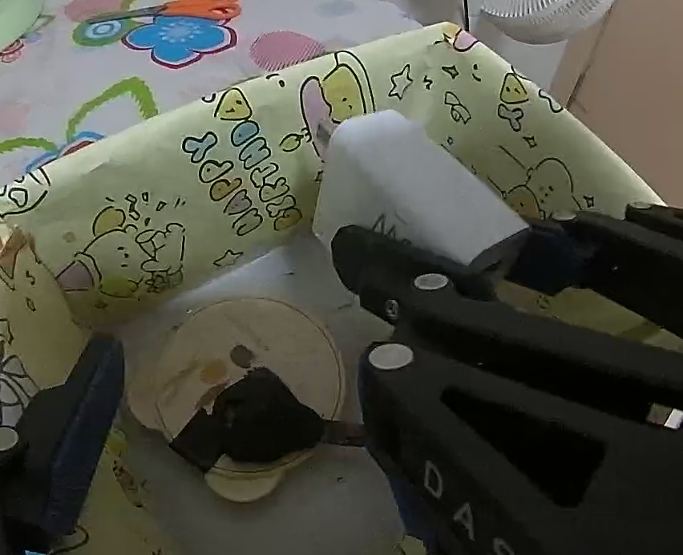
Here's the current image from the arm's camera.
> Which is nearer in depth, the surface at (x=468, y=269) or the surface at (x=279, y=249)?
The surface at (x=468, y=269), it seems.
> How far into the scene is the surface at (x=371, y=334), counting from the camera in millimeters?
Around 205 millimeters.
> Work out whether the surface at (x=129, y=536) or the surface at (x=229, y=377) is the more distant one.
The surface at (x=229, y=377) is the farther one.
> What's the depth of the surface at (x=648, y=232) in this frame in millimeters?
Maybe 110 millimeters.
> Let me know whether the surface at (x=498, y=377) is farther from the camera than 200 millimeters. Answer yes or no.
no
